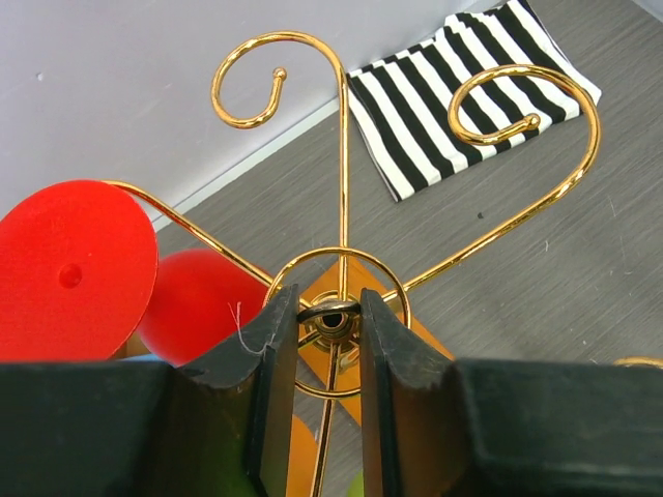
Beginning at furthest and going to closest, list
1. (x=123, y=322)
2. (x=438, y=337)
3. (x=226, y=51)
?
(x=438, y=337) → (x=226, y=51) → (x=123, y=322)

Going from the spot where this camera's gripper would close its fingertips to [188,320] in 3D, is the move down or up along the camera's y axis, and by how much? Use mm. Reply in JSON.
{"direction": "down", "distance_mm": 19}

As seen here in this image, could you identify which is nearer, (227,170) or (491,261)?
(491,261)

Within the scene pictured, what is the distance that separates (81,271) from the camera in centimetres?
14.7

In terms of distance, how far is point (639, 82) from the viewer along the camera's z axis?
0.512 m

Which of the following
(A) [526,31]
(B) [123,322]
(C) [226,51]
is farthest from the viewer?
(A) [526,31]

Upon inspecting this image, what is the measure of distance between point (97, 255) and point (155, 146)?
349 millimetres

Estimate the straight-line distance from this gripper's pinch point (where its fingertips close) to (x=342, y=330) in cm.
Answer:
1.4

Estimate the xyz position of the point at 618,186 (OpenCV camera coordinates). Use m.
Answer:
(0.341, -0.076, 0.476)

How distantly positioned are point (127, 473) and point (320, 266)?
1.512 ft

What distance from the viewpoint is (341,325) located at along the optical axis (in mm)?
149

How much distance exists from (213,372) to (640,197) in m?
0.558

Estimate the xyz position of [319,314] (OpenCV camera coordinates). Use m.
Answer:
(-0.004, 0.022, 0.143)

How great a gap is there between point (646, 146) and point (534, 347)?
287 mm

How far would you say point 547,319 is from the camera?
0.444 m

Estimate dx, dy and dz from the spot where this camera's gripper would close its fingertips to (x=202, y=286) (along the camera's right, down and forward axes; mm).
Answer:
(-68, 2, 70)

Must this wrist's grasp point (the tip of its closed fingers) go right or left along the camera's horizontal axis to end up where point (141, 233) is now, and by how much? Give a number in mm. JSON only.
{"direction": "left", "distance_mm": 67}

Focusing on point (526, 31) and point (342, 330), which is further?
point (526, 31)

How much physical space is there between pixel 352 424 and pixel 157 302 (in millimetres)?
301

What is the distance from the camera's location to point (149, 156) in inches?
18.25

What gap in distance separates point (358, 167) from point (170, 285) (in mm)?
357

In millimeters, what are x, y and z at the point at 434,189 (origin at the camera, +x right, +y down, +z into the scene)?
(128, -75, 503)

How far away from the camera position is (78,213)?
0.503 ft

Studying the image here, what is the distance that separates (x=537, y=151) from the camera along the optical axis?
1.646 feet

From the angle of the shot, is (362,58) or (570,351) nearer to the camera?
(570,351)

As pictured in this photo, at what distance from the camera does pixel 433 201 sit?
0.499 m

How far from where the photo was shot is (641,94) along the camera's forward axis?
50.7 centimetres
